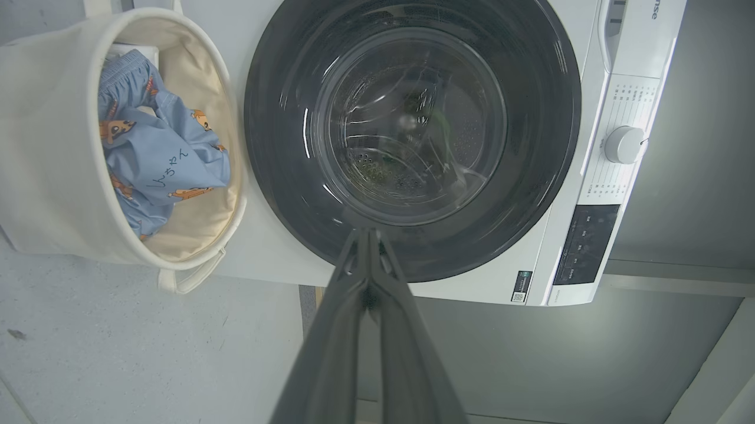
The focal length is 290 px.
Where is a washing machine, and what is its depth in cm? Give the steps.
Position in the image: (449, 115)
Endpoints: (243, 118), (641, 156)
Apparent size = √((641 - 243)² + (156 - 118)²) = 400 px
Actual size ≈ 59.0 cm
Depth = focal length · actual size / apparent size = 290 · 59.0 / 400 = 42.8 cm
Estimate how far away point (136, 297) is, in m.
0.518
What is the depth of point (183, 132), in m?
0.347
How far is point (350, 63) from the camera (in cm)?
44.0
